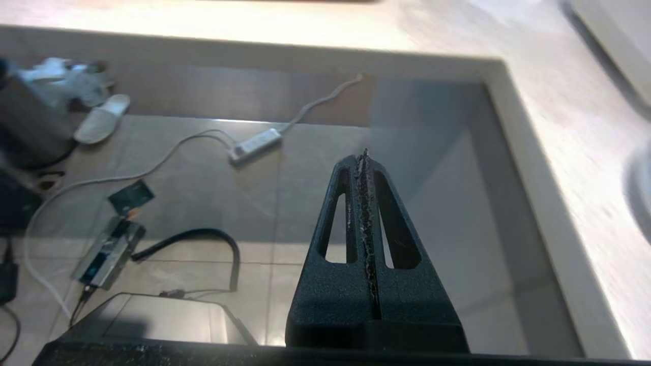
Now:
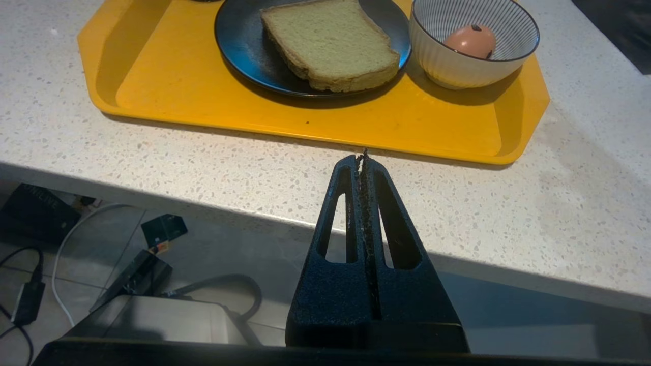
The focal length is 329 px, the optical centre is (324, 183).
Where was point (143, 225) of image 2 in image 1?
[110, 198]
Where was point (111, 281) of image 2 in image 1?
[86, 250]
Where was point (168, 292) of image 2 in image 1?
[145, 250]
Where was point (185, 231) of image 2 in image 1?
[152, 196]
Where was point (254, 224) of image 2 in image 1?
[200, 53]
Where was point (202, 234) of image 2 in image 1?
[170, 196]
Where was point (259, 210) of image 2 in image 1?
[201, 36]
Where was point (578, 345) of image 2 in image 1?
[463, 151]
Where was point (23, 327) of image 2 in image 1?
[5, 305]
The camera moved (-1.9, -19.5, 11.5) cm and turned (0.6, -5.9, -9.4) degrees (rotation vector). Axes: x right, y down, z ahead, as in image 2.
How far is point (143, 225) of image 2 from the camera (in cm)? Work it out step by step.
Match in image 1: (110, 198)
Lens distortion: small
Without the rotation = (110, 198) rotated by (-0.6, 5.9, 9.4) degrees = (155, 170)
Shift in y = 170 - 225 = -55 px
Pixels from centre = 170 - 183 = -13 px
Depth = (focal length * move down - pixels from centre * move ahead) / shift = (329 * (-19.5) - (-13) * 11.5) / (-55) = (-6415.5 - (-149.5)) / (-55) = -6266 / (-55) = 113.9 cm
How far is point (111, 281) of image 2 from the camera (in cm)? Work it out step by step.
Match in image 1: (86, 250)
Lens distortion: small
Without the rotation = (86, 250) rotated by (-0.6, 5.9, 9.4) degrees = (126, 214)
Shift in y = 214 - 281 = -67 px
Pixels from centre = 214 - 183 = 31 px
Depth = (focal length * move down - pixels from centre * move ahead) / shift = (329 * (-19.5) - 31 * 11.5) / (-67) = (-6415.5 - 356.5) / (-67) = -6772 / (-67) = 101.1 cm
